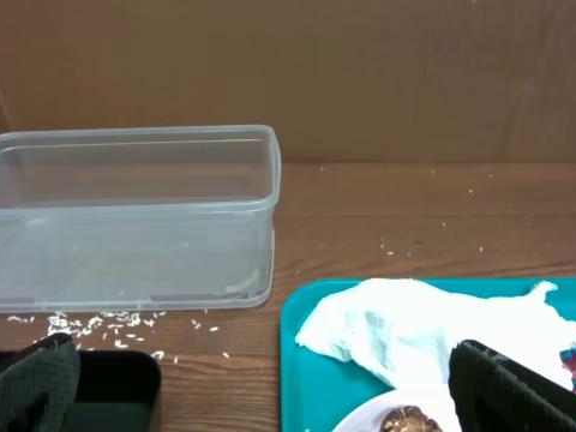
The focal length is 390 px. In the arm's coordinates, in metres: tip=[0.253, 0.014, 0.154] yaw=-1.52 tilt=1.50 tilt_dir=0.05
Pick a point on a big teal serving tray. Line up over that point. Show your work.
Big teal serving tray: pixel (328, 385)
Where the gripper would land: below the picture
Gap right in the picture ≈ 0.042 m
Gap up in the picture ≈ 0.108 m
Picture right, in the arm's axes = (cos(yaw), sin(yaw)) = (cos(-1.52), sin(-1.52)) = (0.051, -0.999)
Picture up, in the arm's axes = (-sin(yaw), cos(yaw)) = (0.999, 0.051)
Move = gap right * picture right + gap up * picture up = 0.042 * (0.051, -0.999) + 0.108 * (0.999, 0.051) = (0.110, -0.036) m
Goal = tip + move = (0.253, 0.014) + (0.110, -0.036) = (0.363, -0.022) m
Length of the move = sqrt(0.110^2 + (-0.036)^2) = 0.116 m
Lined up to begin with (within 0.02 m)? 0.116 >= 0.02, so no
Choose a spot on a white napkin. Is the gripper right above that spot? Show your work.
White napkin: pixel (391, 324)
Where the gripper would land: below the picture
Gap right in the picture ≈ 0.085 m
Gap up in the picture ≈ 0.126 m
Picture right, in the arm's axes = (cos(yaw), sin(yaw)) = (cos(-1.52), sin(-1.52)) = (0.051, -0.999)
Picture up, in the arm's axes = (-sin(yaw), cos(yaw)) = (0.999, 0.051)
Move = gap right * picture right + gap up * picture up = 0.085 * (0.051, -0.999) + 0.126 * (0.999, 0.051) = (0.130, -0.078) m
Goal = tip + move = (0.253, 0.014) + (0.130, -0.078) = (0.383, -0.064) m
Length of the move = sqrt(0.130^2 + (-0.078)^2) = 0.152 m
Lined up (within 0.02 m)? 0.152 >= 0.02, so no
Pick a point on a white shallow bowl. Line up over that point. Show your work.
White shallow bowl: pixel (431, 400)
Where the gripper would land: below the picture
Gap right in the picture ≈ 0.101 m
Gap up in the picture ≈ 0.085 m
Picture right, in the arm's axes = (cos(yaw), sin(yaw)) = (cos(-1.52), sin(-1.52)) = (0.051, -0.999)
Picture up, in the arm's axes = (-sin(yaw), cos(yaw)) = (0.999, 0.051)
Move = gap right * picture right + gap up * picture up = 0.101 * (0.051, -0.999) + 0.085 * (0.999, 0.051) = (0.090, -0.097) m
Goal = tip + move = (0.253, 0.014) + (0.090, -0.097) = (0.343, -0.083) m
Length of the move = sqrt(0.090^2 + (-0.097)^2) = 0.132 m
Lined up to begin with (within 0.02 m)? 0.132 >= 0.02, so no
